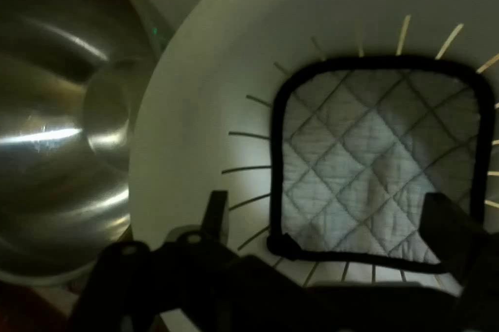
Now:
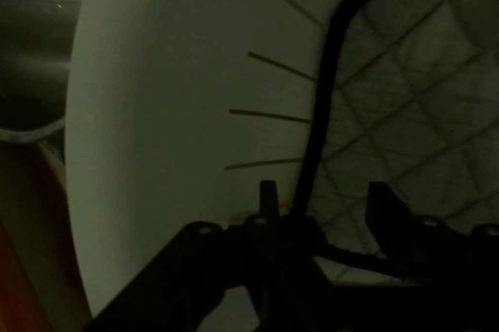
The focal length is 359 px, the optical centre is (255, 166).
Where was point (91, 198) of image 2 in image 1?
hidden
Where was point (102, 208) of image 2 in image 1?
hidden
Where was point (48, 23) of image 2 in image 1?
[39, 184]
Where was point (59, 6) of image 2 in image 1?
[44, 168]
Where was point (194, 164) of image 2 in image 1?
hidden
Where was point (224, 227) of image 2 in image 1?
moved
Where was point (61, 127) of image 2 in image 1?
hidden
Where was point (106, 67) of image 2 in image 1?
[158, 212]
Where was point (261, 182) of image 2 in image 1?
moved
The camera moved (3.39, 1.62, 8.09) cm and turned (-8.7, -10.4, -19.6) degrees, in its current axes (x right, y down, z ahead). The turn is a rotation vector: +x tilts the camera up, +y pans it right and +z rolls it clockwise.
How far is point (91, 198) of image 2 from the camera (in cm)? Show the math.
Same point in image 1: hidden, so can't triangulate
Depth ≈ 12.5 cm
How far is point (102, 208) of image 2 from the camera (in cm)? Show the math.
Same point in image 1: hidden, so can't triangulate
Depth ≈ 12.6 cm
